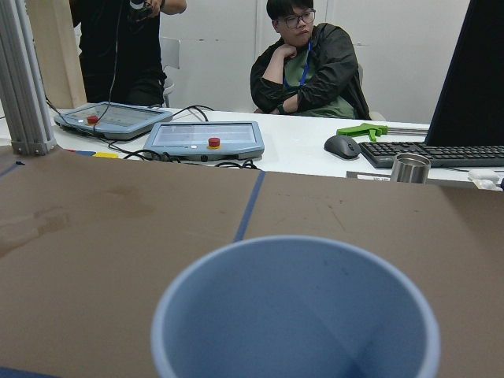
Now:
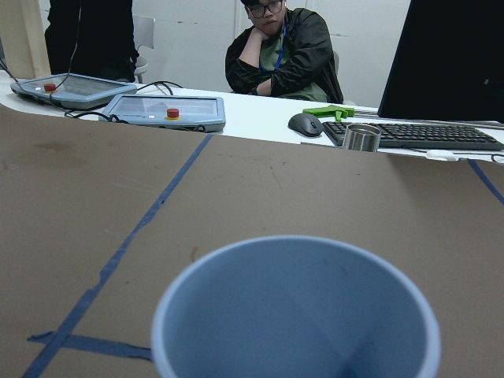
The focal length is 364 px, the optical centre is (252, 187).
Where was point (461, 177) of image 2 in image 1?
out of view
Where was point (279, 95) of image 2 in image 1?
[306, 111]
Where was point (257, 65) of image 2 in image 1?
[280, 82]
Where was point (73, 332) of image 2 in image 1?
out of view
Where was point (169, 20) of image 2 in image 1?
[191, 38]
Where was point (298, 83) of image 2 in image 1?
[324, 97]
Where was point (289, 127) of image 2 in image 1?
[325, 149]
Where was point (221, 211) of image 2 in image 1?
hidden
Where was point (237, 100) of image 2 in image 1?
[270, 122]
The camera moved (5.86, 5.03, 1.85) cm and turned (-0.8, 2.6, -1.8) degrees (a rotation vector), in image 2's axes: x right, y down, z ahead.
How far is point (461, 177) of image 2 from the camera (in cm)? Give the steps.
In image 1: out of view, so can't triangulate
Depth ≈ 50.7 cm
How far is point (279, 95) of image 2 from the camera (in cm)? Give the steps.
In image 1: (306, 111)
Lens distortion: small
With the camera's turn undone = (306, 111) rotated by (0.8, -2.6, 1.8) degrees = (292, 108)
Parallax in x = 292 - 279 = 13 px
Pixels from centre = 292 - 252 = 40 px
Depth = (focal length * move right - pixels from centre * move ahead) / parallax = (364 * 5.86 - 40 * 1.85) / 13 = (2133.04 - 74) / 13 = 2059.04 / 13 = 158.4 cm
